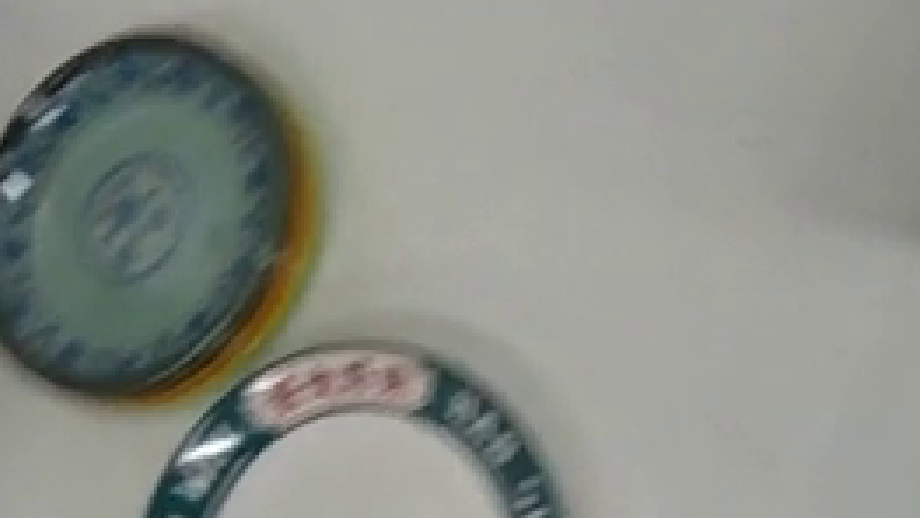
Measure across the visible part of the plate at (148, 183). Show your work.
Actual span ≈ 14.3 cm
Edge pixels: (63, 386), (226, 60)
Span in pixels = sqrt((226 - 63)^2 + (386 - 60)^2) = 364 px
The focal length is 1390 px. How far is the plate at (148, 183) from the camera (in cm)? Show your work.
Depth = focal length * actual span / span in pixels = 1390 * 14.3 / 364 = 54.6 cm
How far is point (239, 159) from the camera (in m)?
0.535
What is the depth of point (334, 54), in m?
0.560
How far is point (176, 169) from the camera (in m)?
0.549
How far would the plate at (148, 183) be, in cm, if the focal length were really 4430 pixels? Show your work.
Depth = focal length * actual span / span in pixels = 4430 * 14.3 / 364 = 174.0 cm
